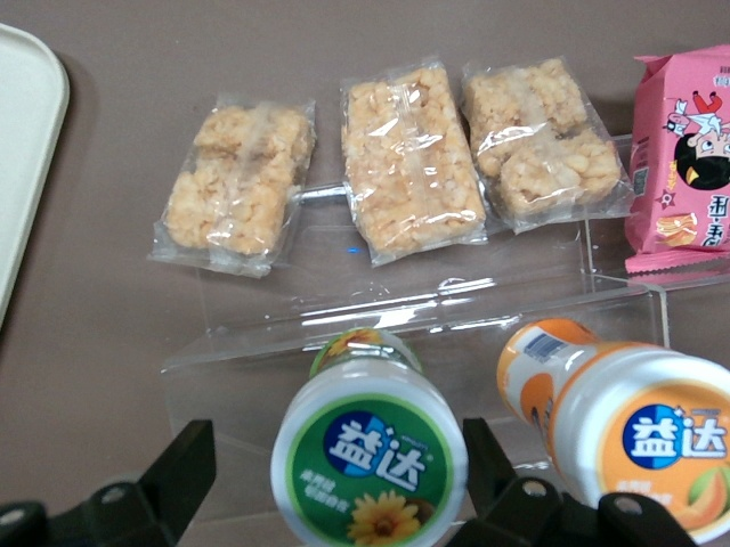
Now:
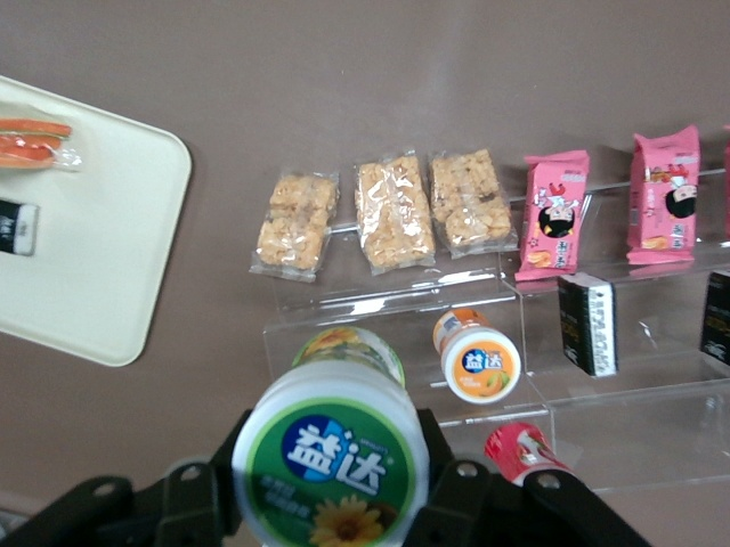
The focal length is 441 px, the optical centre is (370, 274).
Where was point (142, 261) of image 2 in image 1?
out of view
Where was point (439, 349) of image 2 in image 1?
[526, 401]
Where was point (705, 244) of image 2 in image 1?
out of view
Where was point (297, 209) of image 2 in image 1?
[239, 153]
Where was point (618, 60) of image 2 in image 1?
out of view
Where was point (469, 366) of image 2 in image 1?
[641, 451]
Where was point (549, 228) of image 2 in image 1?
[694, 173]
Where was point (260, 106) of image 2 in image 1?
out of view
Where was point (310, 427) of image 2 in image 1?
moved
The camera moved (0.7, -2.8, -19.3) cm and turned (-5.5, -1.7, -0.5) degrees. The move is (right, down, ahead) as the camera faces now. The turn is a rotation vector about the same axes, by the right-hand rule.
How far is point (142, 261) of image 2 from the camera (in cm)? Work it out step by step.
Same point in image 1: out of view, so can't triangulate
Estimated depth: about 48.0 cm
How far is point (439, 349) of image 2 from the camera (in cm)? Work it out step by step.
Same point in image 1: (526, 401)
Lens distortion: small
Corrected for the turn = (526, 401) rotated by (5.5, 1.7, 0.5) degrees = (536, 359)
Shift in x = 536 - 439 = 97 px
Pixels from centre = 536 - 370 = 166 px
Depth = (focal length * move right - pixels from centre * move ahead) / shift = (441 * 0.7 - 166 * (-19.3)) / 97 = (308.7 - (-3203.8)) / 97 = 3512.5 / 97 = 36.2 cm
